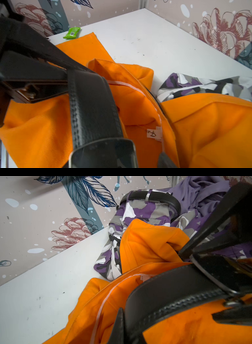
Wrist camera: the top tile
Input: Is the arm lined up on the black belt seen at 92,108, give or take 2 cm? Reply YES or NO.
Output: NO
